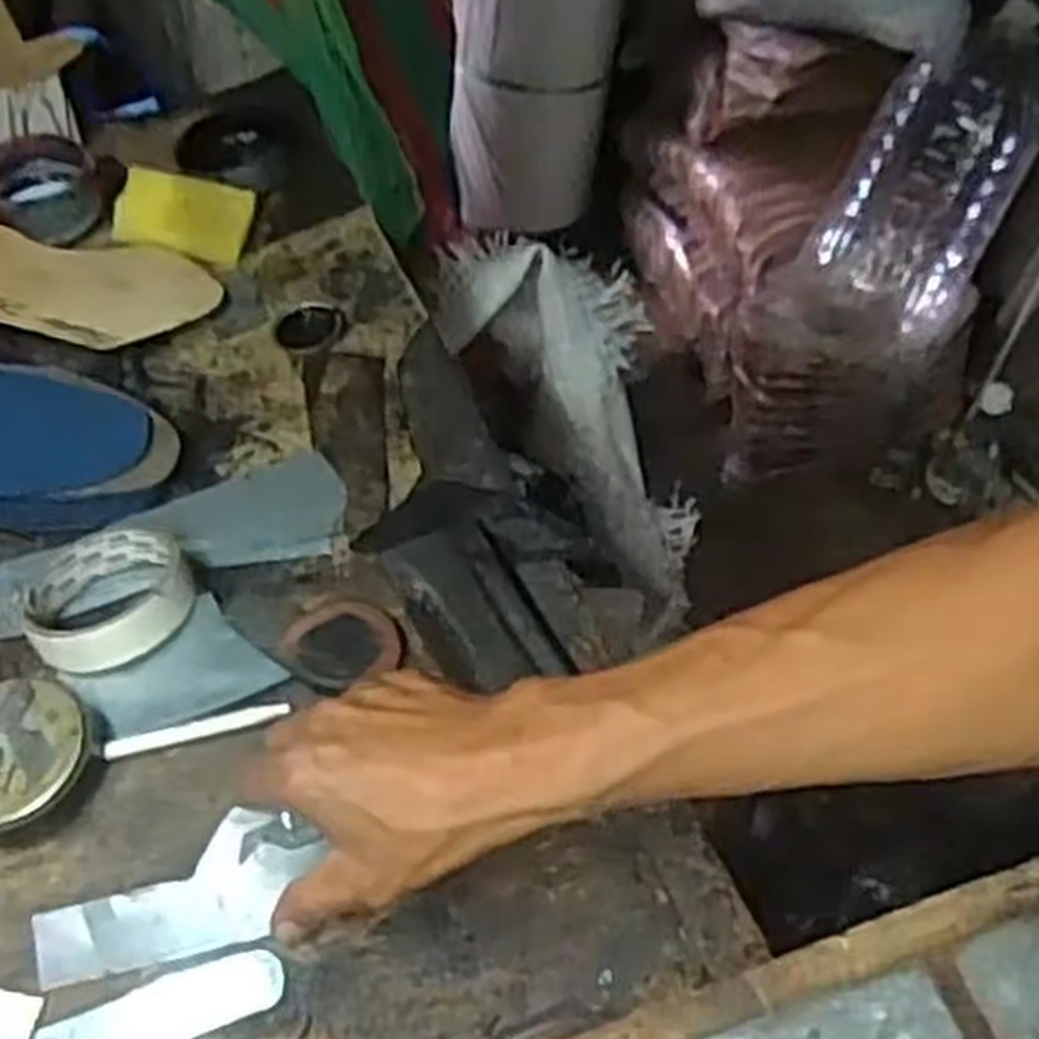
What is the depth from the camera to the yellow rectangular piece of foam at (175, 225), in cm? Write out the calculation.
Edge pixels: (117, 196), (251, 235)
Physical size parallel to the image plane: about 9.0 cm
Size in pixels = sqrt((251 - 117)^2 + (235 - 196)^2) = 140 px
Focal length: about 1250 px
Distance from the camera = focal length * physical size / size in pixels = 1250 * 9.0 / 140 = 80.4 cm
